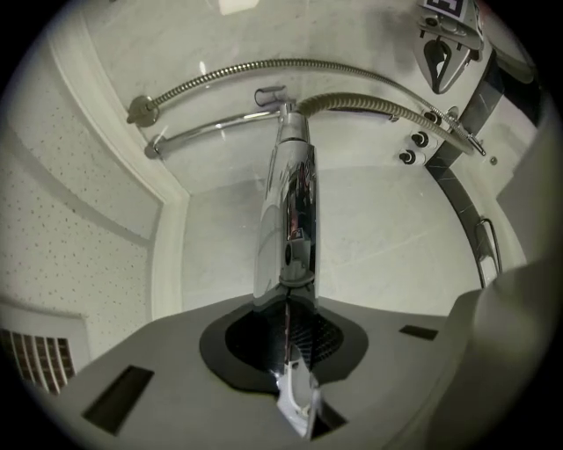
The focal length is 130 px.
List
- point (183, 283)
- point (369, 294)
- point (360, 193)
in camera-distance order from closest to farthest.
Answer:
point (369, 294) → point (183, 283) → point (360, 193)

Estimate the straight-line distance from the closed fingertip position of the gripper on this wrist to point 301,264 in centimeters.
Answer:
5.2

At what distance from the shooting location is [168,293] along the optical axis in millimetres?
259

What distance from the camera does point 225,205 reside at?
40.2cm

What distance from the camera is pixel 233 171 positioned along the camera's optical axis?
0.396 meters

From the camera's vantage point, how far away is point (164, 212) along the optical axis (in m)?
0.348

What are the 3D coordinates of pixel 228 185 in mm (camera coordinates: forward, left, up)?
(439, 174, 130)

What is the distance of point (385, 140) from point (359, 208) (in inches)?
11.34

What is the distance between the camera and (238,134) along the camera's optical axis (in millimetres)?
293

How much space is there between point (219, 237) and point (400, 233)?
55.6cm

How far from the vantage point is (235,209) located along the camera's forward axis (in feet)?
1.292

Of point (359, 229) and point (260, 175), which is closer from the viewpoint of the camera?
point (359, 229)

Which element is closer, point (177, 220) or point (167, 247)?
point (167, 247)

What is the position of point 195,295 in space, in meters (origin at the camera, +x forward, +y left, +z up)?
(0.283, 0.210, -0.188)

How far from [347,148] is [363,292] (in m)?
0.440

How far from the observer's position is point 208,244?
345 millimetres

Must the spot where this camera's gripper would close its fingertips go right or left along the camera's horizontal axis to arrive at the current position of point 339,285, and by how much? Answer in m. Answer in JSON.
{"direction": "right", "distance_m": 0.141}

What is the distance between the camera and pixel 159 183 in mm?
309

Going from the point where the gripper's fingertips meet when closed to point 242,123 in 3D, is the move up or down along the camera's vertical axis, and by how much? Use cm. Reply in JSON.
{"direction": "up", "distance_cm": 29.0}

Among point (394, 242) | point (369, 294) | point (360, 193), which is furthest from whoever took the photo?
point (360, 193)

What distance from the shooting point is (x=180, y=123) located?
224 mm

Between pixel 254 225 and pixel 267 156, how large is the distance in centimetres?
21.0

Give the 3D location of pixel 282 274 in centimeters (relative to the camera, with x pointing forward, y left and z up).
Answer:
(6.9, -0.2, -2.8)

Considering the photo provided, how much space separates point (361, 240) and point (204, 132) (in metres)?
0.463

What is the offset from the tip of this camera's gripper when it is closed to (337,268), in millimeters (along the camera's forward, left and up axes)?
(197, -139, -62)

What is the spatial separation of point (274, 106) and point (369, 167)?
46.6cm

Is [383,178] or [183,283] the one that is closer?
[183,283]
